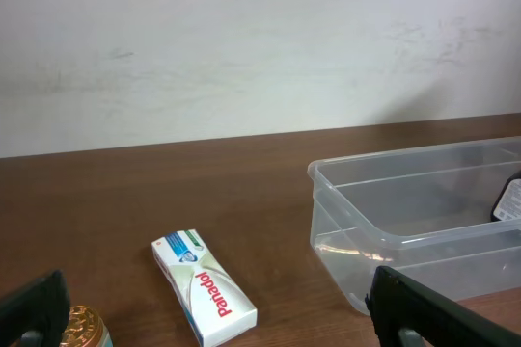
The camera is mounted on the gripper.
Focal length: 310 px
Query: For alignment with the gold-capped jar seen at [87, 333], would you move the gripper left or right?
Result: Left.
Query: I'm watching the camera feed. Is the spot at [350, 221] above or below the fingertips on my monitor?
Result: Above.
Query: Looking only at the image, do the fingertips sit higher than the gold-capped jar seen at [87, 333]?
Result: Yes.
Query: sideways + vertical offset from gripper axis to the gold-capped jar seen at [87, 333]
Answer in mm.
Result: Left by 90 millimeters, down by 117 millimeters.
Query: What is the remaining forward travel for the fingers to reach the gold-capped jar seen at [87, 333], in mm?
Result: 70 millimeters.
